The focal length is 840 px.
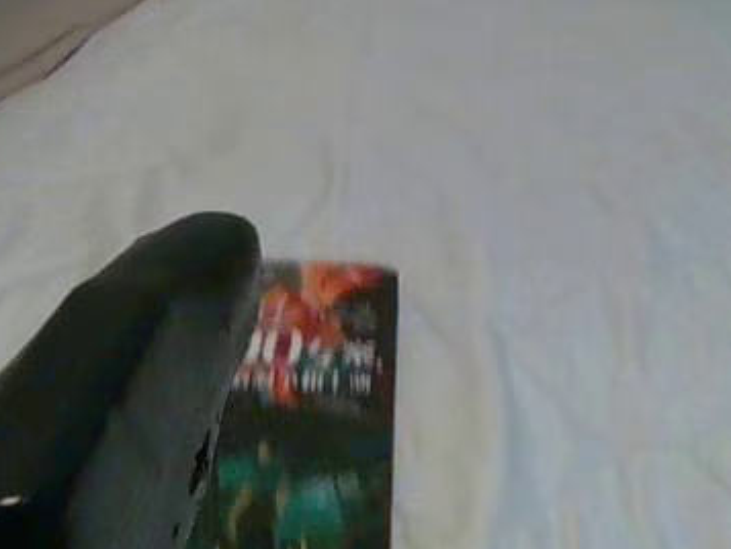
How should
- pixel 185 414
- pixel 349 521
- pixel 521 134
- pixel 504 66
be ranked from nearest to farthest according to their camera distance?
pixel 185 414 < pixel 349 521 < pixel 521 134 < pixel 504 66

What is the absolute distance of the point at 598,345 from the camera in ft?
1.455

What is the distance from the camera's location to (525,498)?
35.6 centimetres

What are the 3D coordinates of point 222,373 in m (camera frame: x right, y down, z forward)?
(-0.015, 0.010, 0.093)

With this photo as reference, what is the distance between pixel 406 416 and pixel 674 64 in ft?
1.983

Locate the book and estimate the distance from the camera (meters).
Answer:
[297,461], 0.352 meters

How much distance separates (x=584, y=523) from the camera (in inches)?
13.68

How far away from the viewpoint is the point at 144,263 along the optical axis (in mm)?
87

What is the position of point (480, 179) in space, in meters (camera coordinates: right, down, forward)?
(0.082, -0.068, 0.598)

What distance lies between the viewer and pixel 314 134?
647 mm

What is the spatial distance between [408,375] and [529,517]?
0.306 ft

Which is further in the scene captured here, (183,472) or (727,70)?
(727,70)

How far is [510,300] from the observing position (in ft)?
1.552

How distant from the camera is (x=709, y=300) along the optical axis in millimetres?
484

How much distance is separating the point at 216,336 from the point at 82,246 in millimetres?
433

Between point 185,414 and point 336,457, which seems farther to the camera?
point 336,457

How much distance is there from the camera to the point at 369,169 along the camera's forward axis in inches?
23.64

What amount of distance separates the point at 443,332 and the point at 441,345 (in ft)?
0.034
